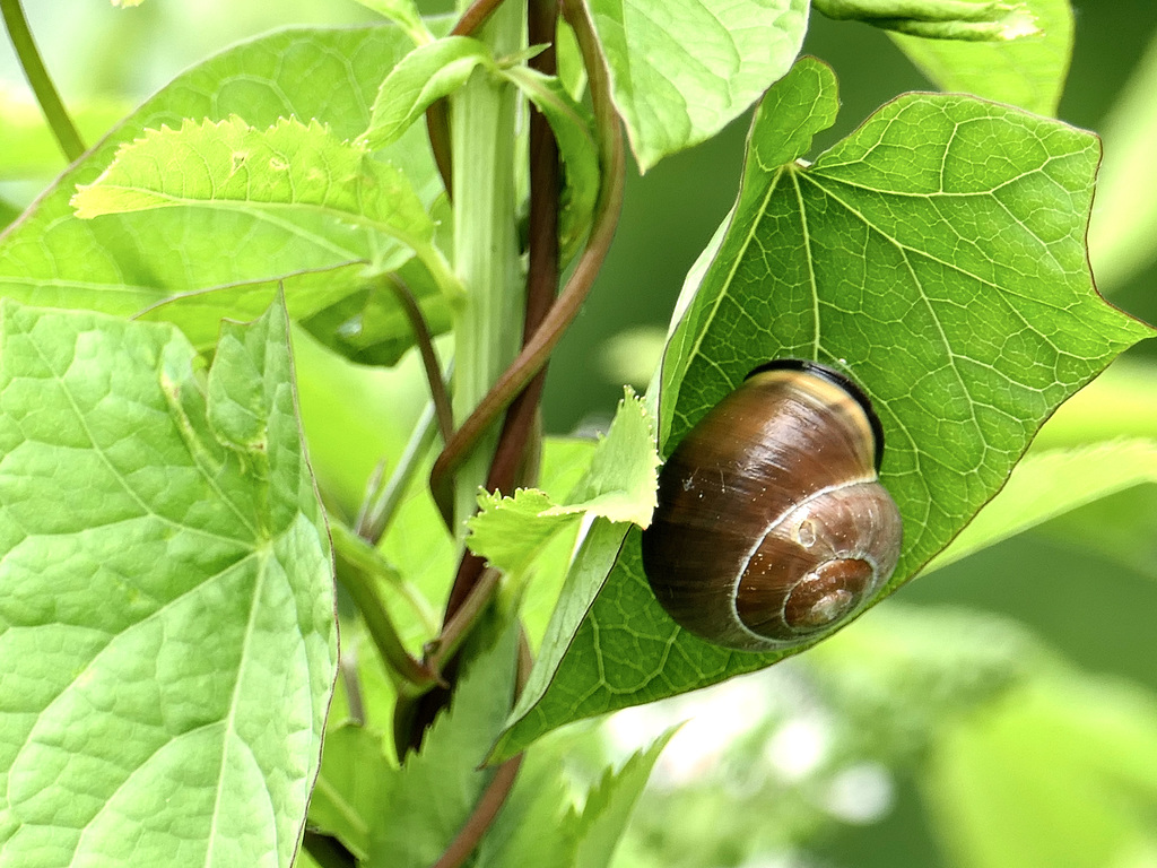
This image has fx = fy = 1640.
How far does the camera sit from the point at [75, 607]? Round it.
~12 cm
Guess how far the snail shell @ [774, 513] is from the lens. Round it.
~12 cm
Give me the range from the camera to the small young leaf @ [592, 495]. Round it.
~11 cm
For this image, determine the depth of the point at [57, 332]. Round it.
~12 cm
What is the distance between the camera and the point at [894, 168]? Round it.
~12 cm
